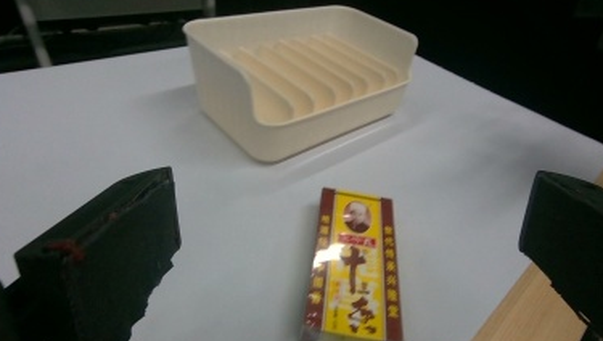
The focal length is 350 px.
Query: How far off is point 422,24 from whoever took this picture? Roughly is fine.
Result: About 0.92 m.
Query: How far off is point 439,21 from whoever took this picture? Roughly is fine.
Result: About 0.86 m.
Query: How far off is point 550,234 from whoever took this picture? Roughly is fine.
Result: About 0.08 m.
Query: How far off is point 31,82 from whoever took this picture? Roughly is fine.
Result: About 0.40 m.
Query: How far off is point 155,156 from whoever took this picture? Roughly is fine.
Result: About 0.33 m.
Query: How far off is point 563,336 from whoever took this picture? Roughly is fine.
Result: About 0.23 m.
